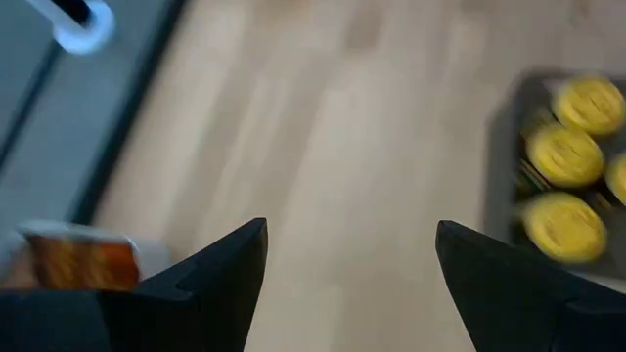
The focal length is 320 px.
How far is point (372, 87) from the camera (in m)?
0.419
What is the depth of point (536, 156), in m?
0.278
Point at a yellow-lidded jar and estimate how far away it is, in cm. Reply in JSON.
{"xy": [563, 226], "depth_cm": 25.4}
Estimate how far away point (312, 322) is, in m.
0.360
